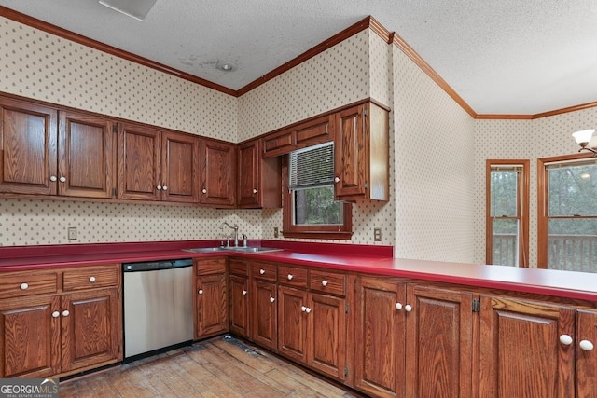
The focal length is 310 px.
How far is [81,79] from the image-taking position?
9.33ft

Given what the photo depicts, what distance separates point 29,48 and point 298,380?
3.48 meters

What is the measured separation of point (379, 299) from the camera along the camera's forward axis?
208 centimetres

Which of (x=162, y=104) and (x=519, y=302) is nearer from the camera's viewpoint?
(x=519, y=302)

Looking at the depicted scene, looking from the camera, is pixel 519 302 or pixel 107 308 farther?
pixel 107 308

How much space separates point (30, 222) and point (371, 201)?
9.78 ft

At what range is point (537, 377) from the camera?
150cm

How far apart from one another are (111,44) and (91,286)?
224 centimetres

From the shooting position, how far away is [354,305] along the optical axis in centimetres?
221

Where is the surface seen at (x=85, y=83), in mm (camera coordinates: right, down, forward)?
(-1966, -1067, 2863)

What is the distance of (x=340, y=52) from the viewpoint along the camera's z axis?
2.82 meters

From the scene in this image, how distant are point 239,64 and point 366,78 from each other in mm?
1497

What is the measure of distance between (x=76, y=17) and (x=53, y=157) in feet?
3.85

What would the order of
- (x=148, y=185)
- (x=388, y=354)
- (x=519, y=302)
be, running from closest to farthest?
(x=519, y=302), (x=388, y=354), (x=148, y=185)

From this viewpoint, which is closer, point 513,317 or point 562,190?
point 513,317

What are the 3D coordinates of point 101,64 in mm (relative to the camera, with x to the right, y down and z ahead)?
(-1887, -1284, 2969)

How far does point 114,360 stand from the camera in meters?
2.58

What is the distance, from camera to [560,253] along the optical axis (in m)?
4.49

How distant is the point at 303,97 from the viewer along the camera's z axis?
3146 millimetres

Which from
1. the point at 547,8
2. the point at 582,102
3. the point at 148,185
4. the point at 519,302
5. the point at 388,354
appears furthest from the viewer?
the point at 582,102

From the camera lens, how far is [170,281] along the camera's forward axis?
2.89 metres

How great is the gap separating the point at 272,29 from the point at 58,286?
270cm

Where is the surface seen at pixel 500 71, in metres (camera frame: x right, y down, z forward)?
(2.22, -1.41, 3.42)
